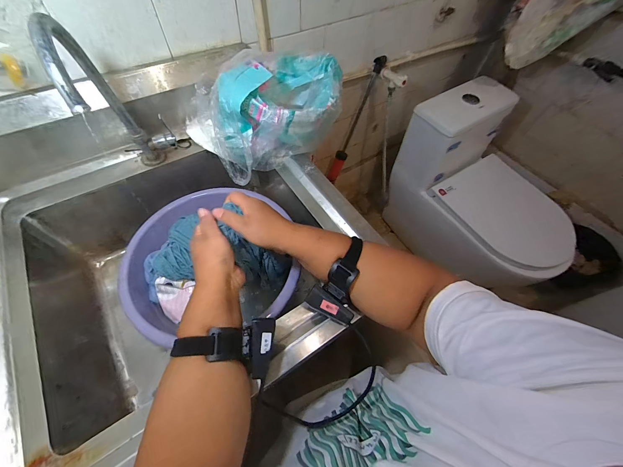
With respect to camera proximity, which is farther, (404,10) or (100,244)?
(404,10)

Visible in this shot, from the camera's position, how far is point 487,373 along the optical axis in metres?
0.243

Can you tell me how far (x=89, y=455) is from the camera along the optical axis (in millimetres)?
304

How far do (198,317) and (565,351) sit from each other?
35.0 centimetres

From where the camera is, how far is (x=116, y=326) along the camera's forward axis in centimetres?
54.7

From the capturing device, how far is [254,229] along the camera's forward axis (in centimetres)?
37.5

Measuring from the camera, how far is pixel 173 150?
57.3cm

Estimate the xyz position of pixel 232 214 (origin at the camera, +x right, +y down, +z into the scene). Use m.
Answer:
(-0.115, -0.028, 0.384)

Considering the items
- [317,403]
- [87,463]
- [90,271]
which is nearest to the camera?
[87,463]

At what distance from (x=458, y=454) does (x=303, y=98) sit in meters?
0.633

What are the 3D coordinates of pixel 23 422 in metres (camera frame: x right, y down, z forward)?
(-0.341, 0.223, 0.311)

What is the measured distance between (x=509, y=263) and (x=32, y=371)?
1198mm

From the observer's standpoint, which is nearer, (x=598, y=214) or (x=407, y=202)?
(x=407, y=202)

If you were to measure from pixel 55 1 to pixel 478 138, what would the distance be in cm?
117.3

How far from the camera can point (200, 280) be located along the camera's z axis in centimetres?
32.7

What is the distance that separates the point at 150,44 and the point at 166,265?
41.9cm

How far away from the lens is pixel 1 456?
295 millimetres

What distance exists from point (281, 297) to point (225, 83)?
39.1cm

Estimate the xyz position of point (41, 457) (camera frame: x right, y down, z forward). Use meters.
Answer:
(-0.308, 0.256, 0.300)

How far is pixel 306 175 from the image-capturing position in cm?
54.1

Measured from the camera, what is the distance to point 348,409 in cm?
37.0

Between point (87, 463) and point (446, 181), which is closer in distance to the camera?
point (87, 463)

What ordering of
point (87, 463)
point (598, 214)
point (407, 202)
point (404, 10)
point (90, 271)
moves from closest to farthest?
point (87, 463)
point (90, 271)
point (404, 10)
point (407, 202)
point (598, 214)
